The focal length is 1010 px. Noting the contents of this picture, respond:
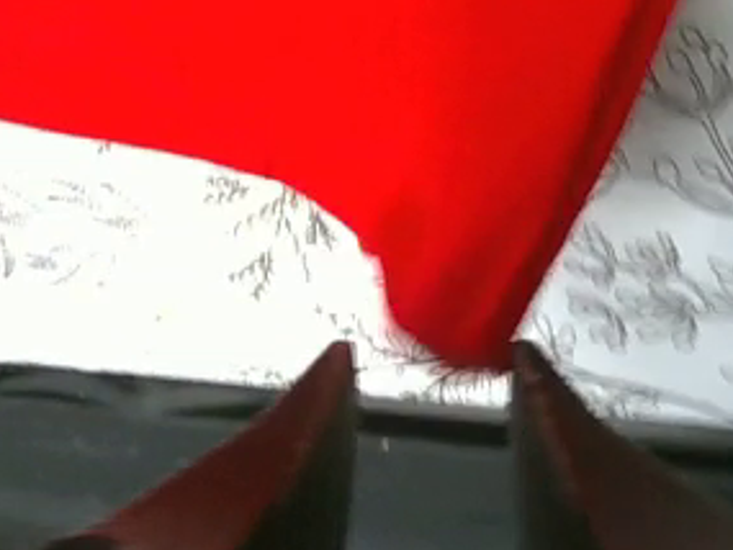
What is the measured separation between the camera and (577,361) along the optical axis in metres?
0.211

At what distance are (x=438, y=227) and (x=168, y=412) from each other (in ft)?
0.425

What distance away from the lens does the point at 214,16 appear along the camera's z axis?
0.195 meters

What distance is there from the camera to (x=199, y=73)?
20.6 cm

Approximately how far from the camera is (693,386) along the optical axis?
0.201 meters

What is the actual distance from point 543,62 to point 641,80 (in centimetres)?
1.6

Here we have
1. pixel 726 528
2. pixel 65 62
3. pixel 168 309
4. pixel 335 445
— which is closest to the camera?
pixel 726 528

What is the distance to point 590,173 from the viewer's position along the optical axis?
17.8 cm

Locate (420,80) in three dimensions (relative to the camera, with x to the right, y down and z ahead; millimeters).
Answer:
(10, -35, 180)

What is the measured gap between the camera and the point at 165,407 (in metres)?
0.291

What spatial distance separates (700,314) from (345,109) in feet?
0.257

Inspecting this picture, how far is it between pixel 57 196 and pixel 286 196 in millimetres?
68

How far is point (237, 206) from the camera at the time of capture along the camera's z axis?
22.8cm

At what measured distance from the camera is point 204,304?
10.02 inches

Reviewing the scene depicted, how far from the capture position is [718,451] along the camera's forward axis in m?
0.208

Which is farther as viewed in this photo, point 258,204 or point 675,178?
point 258,204

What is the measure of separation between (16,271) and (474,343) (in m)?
0.138

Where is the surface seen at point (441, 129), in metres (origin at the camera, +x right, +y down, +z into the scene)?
(0.014, -0.027, 0.183)

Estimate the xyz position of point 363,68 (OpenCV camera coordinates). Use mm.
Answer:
(0, -38, 186)

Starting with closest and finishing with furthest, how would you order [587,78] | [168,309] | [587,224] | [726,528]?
1. [726,528]
2. [587,78]
3. [587,224]
4. [168,309]

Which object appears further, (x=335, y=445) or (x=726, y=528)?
(x=335, y=445)

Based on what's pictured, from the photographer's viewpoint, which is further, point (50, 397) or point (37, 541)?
point (37, 541)
